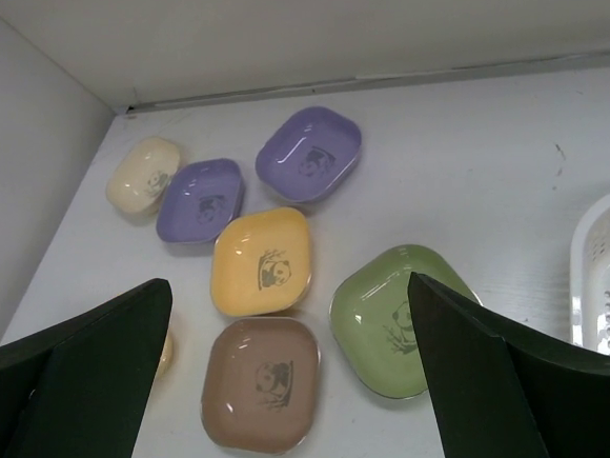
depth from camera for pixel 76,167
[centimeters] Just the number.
88.3
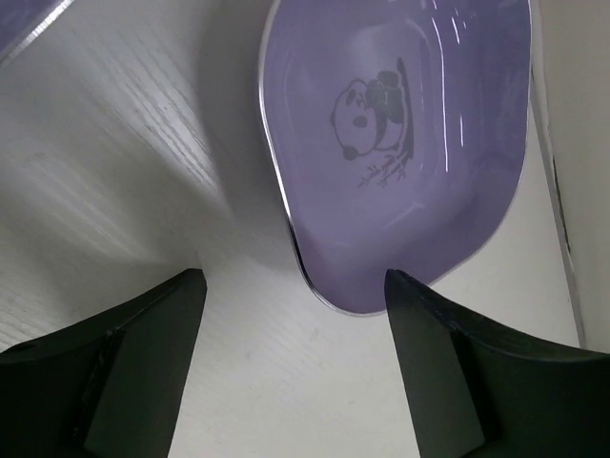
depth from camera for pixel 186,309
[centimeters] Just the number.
12.6
